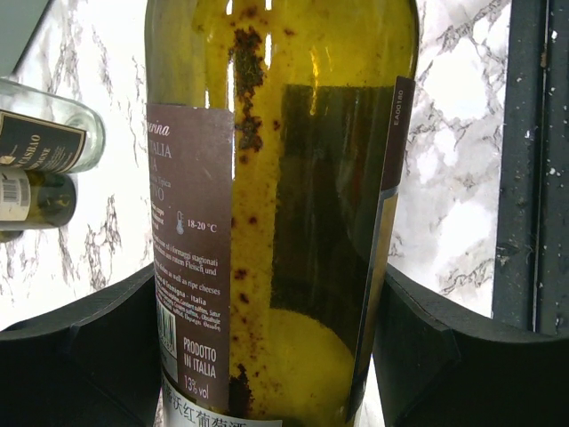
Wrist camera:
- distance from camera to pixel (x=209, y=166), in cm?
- ~7.6 cm
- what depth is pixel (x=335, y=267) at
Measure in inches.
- ~3.3 in
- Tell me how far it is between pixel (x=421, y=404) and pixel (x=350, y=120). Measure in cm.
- ~6.7 cm
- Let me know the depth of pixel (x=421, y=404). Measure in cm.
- ~8.0 cm
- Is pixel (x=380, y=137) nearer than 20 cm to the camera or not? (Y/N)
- Y
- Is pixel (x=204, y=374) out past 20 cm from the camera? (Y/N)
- N
